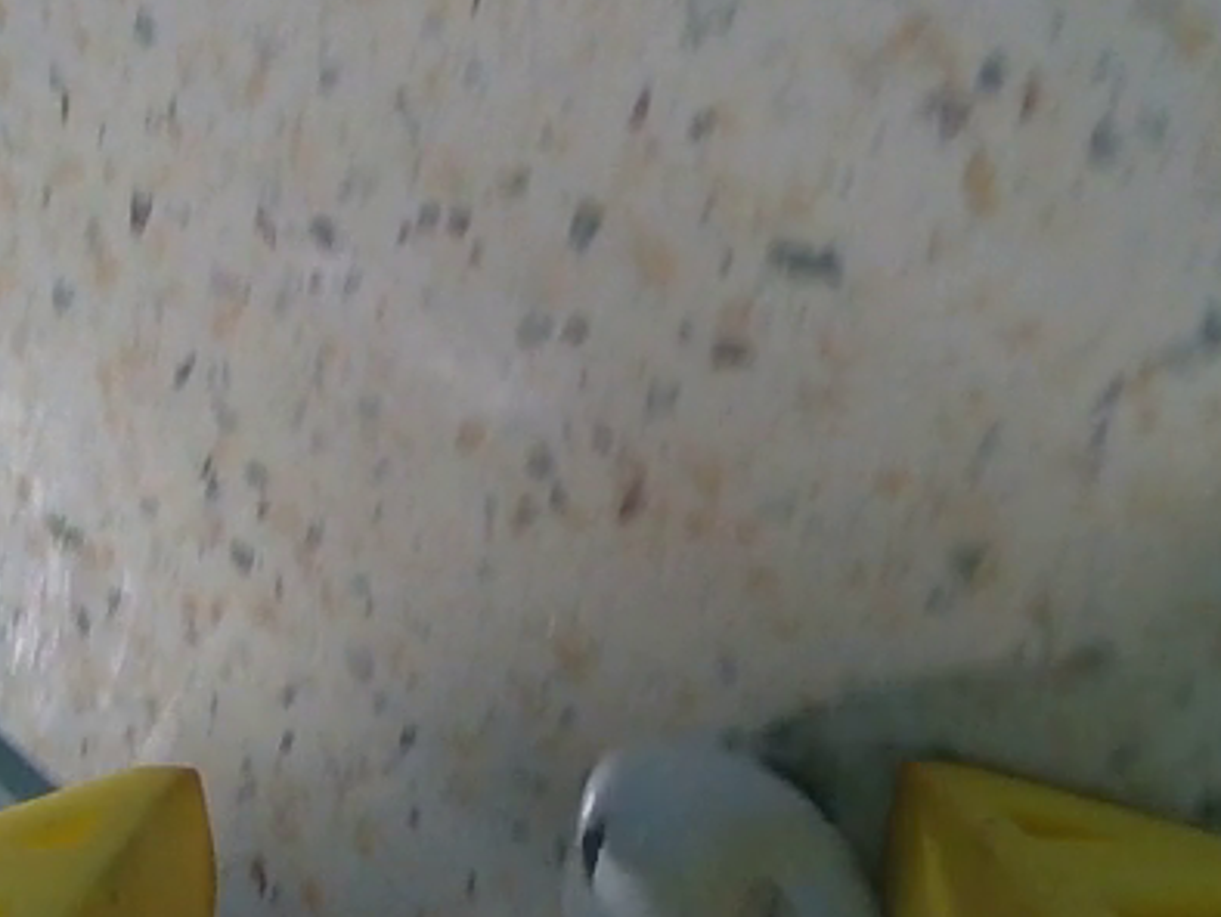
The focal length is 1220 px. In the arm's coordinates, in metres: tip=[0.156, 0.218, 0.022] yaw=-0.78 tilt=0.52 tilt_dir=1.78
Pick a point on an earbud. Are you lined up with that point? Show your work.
Earbud: at (698, 847)
Where the gripper would land: (600, 765)
Offset right in the picture ≈ 0.010 m
Offset up in the picture ≈ -0.003 m
Picture right, in the arm's axes = (cos(yaw), sin(yaw)) = (cos(-0.78), sin(-0.78)) = (0.711, -0.703)
Picture up, in the arm's axes = (-sin(yaw), cos(yaw)) = (0.703, 0.711)
Move = offset right × picture right + offset up × picture up = 0.010 × (0.711, -0.703) + (-0.003) × (0.703, 0.711) = (0.005, -0.009) m
Target = tip + move = (0.156, 0.218) + (0.005, -0.009) = (0.161, 0.209) m
Distance to move = √(0.005² + (-0.009)²) = 0.010 m
Lined up (within 0.02 m)? 0.010 < 0.02, so yes
